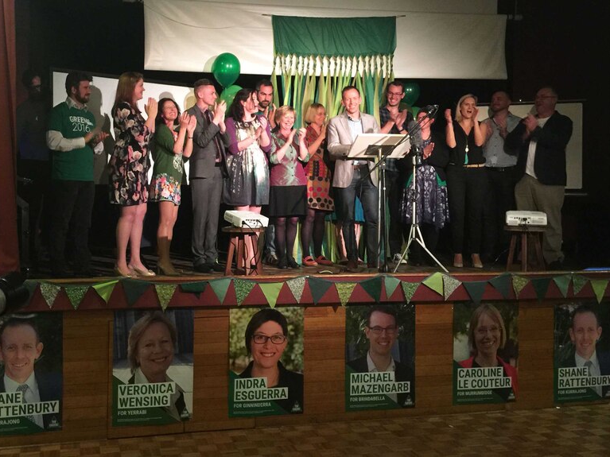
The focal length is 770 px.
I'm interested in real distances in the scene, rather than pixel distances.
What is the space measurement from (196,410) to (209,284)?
0.80 metres

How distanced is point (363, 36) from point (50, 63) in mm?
2856

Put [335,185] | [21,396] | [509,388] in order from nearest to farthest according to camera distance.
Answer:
[21,396] → [509,388] → [335,185]

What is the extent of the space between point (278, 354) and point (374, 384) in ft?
2.29

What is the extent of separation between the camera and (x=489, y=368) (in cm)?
535

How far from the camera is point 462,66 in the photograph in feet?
24.5

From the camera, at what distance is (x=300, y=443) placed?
4.62 metres

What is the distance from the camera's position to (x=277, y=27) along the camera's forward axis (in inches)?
281

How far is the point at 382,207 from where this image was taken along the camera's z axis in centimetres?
566

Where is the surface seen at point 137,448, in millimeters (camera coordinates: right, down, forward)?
(-987, 1296, 4504)

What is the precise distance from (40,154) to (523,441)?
412cm

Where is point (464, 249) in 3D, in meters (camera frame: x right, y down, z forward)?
(1.60, 0.21, 7.68)

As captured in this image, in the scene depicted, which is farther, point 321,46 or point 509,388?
point 321,46

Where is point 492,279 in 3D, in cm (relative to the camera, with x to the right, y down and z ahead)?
(131, 35, 536)

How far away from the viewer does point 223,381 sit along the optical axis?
4912mm

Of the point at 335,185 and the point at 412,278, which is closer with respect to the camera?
the point at 412,278

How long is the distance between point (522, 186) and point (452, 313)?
1893 millimetres

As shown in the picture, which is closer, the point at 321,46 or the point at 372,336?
the point at 372,336

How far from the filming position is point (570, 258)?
705 cm

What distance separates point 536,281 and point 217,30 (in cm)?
360

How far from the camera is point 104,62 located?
6.91 meters

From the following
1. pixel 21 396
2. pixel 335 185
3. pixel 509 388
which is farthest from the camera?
pixel 335 185

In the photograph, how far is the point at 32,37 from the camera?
666 centimetres
